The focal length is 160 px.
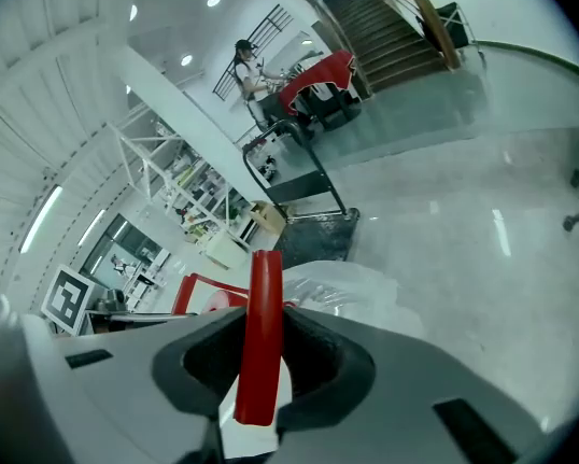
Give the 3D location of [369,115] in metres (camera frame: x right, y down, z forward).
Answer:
(0.912, -1.255, 1.496)

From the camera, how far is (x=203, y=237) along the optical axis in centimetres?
284.5

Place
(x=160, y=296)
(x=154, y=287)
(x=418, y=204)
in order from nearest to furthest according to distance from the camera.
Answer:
1. (x=418, y=204)
2. (x=160, y=296)
3. (x=154, y=287)

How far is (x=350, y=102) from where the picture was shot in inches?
82.19

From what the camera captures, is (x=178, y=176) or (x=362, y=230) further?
(x=178, y=176)

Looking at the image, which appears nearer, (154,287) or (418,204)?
(418,204)

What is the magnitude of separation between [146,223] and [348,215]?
20.820 ft

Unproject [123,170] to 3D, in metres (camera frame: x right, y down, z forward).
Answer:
(-4.466, -1.691, 2.920)

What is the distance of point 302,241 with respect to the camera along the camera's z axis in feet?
3.658

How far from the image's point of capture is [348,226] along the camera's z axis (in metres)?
0.952

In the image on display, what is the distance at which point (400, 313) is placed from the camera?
2.127 feet

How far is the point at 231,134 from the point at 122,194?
5302mm

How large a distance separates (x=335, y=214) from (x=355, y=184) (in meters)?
0.370

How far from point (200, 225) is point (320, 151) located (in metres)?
2.387

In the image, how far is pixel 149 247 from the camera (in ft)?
15.163

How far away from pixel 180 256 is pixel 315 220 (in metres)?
4.437

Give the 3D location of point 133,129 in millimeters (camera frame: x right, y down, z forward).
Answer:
(-1540, -1052, 1033)

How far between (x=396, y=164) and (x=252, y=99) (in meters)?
1.913

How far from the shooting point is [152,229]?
4.563m

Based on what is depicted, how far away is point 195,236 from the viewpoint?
301.8 cm

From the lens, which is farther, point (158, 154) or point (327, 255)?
point (158, 154)

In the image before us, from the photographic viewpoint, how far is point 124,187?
3750 millimetres

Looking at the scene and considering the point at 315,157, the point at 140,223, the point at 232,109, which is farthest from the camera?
the point at 232,109
